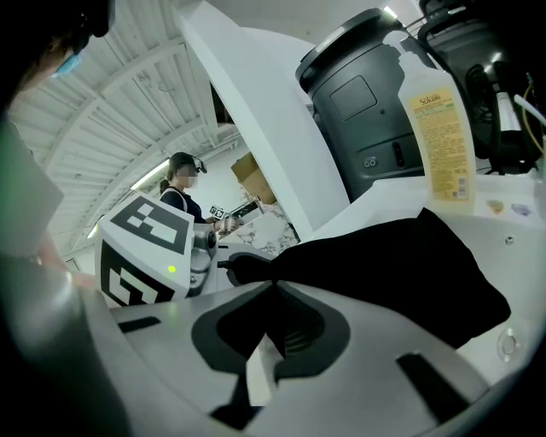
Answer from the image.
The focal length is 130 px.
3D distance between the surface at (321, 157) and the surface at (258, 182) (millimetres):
1243
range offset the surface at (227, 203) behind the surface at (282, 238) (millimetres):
2714
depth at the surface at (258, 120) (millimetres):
400
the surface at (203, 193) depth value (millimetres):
3373
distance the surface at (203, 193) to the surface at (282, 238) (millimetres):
3409
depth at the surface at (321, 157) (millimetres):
485
